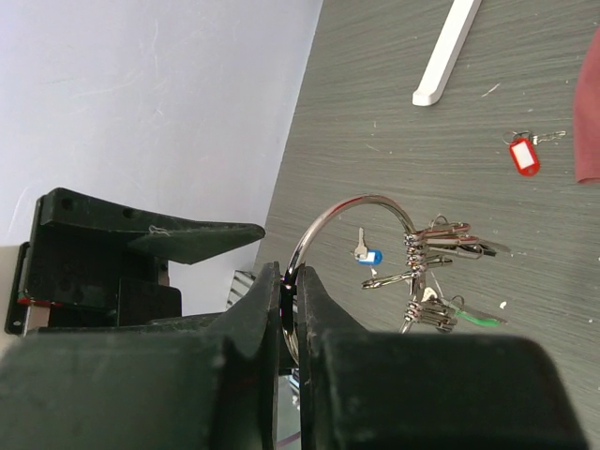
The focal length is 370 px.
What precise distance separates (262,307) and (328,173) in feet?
1.973

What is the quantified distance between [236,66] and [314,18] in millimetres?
239

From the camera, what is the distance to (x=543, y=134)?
16.17 inches

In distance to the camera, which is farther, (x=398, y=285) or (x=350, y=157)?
(x=350, y=157)

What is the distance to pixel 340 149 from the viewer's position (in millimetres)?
667

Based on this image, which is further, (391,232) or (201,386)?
(391,232)

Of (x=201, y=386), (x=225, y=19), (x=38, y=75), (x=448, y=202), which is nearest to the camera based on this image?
(x=201, y=386)

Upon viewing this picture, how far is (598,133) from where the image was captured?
0.365 metres

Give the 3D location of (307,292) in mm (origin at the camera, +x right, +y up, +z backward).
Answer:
(4, -19, -108)

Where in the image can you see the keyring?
(339, 211)

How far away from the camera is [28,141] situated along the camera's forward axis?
1.923 ft

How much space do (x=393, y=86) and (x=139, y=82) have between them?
448 mm

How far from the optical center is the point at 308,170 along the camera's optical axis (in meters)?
0.729

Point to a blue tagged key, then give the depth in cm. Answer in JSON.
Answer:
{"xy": [371, 254], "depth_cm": 56.6}

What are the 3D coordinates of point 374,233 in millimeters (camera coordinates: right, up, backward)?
(124, -7, -572)

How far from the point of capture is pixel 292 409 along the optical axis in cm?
64.0

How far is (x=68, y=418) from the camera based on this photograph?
3.0cm

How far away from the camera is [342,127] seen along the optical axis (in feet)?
2.208

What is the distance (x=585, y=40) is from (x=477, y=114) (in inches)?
4.87
